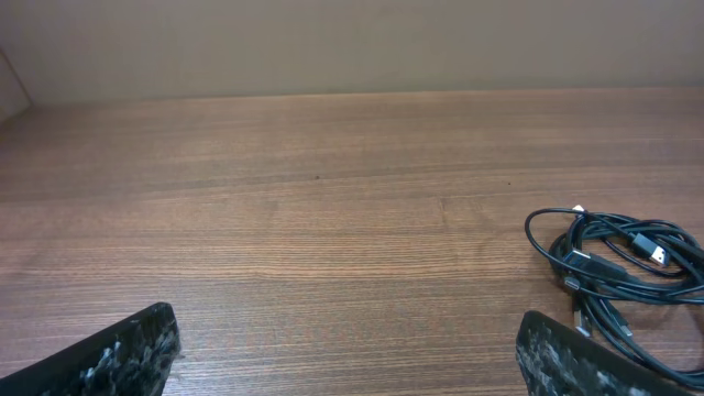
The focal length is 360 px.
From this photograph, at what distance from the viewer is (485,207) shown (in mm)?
345

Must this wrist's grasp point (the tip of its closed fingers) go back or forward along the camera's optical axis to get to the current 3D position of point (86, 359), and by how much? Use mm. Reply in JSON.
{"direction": "back", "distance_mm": 32}

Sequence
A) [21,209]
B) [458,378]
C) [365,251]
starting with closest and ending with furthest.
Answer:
[458,378] → [365,251] → [21,209]

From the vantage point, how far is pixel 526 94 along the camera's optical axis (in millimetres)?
554

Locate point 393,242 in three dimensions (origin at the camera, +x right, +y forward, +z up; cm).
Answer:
(3.5, 31.2, -3.8)

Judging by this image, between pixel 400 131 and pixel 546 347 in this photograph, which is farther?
pixel 400 131

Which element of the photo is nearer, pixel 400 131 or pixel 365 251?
pixel 365 251

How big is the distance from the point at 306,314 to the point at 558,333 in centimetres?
20.3

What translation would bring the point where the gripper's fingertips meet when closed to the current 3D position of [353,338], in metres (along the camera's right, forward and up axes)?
(0.002, 0.148, -0.061)

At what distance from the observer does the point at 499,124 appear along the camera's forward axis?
18.74 inches

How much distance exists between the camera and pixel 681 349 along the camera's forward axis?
0.230 meters

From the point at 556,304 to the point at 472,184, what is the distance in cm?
15.0

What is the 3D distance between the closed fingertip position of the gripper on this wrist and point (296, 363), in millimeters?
157

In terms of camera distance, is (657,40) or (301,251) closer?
(301,251)

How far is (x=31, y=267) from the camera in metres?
0.302

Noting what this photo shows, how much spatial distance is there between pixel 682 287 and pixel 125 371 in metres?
0.338

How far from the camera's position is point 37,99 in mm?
589

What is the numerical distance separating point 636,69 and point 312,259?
0.621 meters

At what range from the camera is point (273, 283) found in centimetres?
28.1

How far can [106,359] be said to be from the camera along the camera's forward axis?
0.224 feet

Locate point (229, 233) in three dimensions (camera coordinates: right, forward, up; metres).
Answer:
(-0.113, 0.327, -0.032)

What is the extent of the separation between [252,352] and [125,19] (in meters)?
0.537

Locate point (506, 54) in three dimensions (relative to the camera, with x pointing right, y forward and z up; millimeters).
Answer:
(242, 557, 227)

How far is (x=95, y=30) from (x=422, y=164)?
0.527 metres

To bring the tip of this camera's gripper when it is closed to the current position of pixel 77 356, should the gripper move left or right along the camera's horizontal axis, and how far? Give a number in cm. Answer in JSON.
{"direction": "left", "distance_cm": 4.8}

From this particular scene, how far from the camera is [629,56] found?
1.835 feet

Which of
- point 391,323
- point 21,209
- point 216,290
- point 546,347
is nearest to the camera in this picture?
point 546,347
